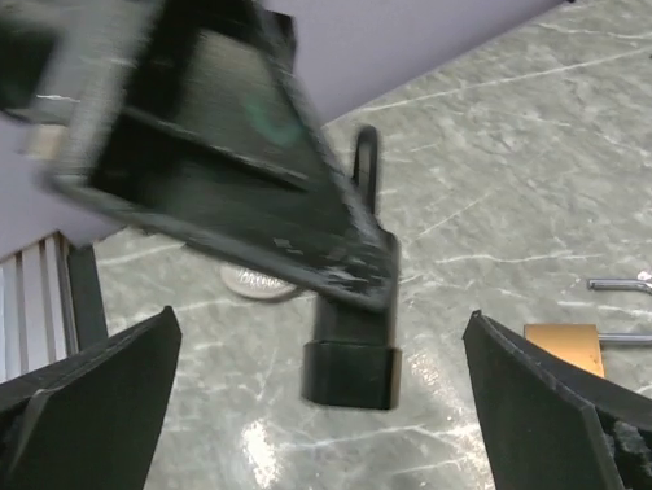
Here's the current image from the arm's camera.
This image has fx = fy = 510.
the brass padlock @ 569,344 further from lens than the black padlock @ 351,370 yes
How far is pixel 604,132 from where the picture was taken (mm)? 477 mm
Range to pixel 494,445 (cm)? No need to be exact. 12 cm
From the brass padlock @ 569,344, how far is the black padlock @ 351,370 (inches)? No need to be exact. 11 in
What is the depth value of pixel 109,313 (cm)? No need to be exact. 51 cm
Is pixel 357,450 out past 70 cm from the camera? no
